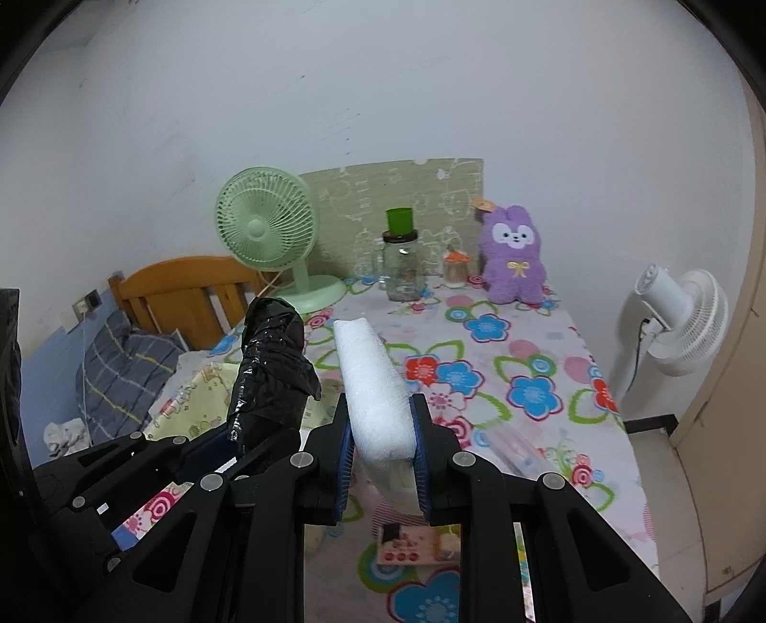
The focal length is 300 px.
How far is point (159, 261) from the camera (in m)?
0.858
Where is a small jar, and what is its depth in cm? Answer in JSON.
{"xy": [455, 268], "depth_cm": 61.8}
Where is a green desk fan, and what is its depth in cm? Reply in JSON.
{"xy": [268, 230], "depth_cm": 48.9}
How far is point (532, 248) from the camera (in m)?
0.534
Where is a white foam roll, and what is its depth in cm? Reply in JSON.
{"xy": [371, 378], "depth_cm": 10.8}
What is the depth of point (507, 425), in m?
0.321
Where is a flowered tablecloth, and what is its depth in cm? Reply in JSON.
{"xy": [517, 364], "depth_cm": 41.1}
